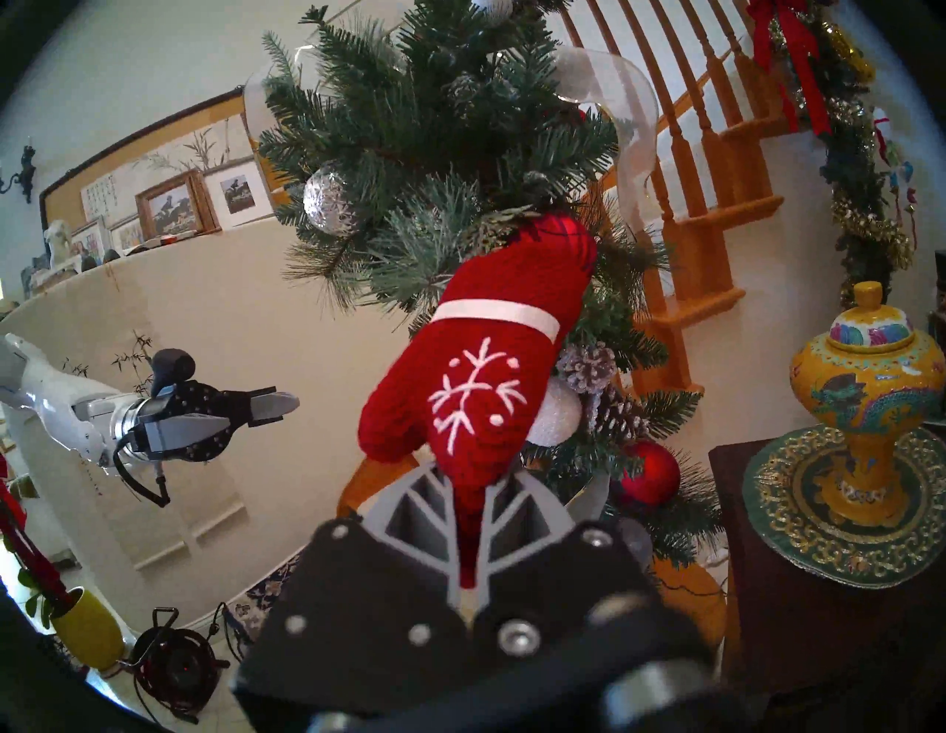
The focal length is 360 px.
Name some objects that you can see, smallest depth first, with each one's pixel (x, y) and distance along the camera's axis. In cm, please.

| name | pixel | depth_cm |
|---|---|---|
| green Christmas tree | [417, 153] | 27.8 |
| pine cone | [585, 369] | 29.0 |
| white ball ornament | [558, 416] | 32.3 |
| pine cone | [615, 416] | 32.5 |
| red ball ornament | [659, 480] | 36.1 |
| silver ball ornament | [326, 205] | 36.1 |
| framed picture | [127, 234] | 132.2 |
| framed picture | [179, 204] | 138.6 |
| framed picture | [239, 194] | 147.8 |

